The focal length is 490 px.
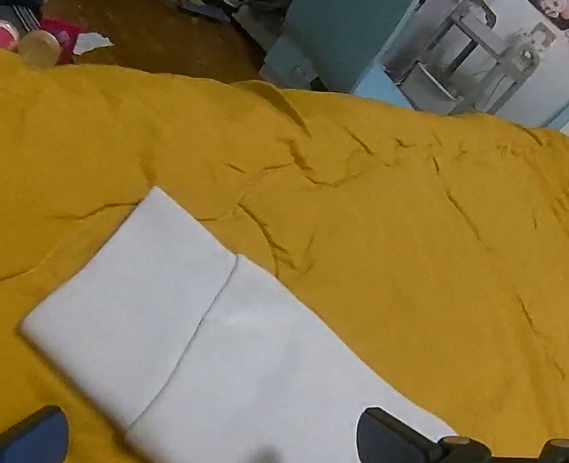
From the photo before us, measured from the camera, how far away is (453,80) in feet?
4.533

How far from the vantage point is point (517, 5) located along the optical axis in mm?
1455

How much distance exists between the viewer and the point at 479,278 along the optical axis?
0.383 m

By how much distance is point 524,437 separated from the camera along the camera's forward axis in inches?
11.08

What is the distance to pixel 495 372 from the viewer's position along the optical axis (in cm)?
30.2

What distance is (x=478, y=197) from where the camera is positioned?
0.534 metres

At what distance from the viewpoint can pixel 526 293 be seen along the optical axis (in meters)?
0.465
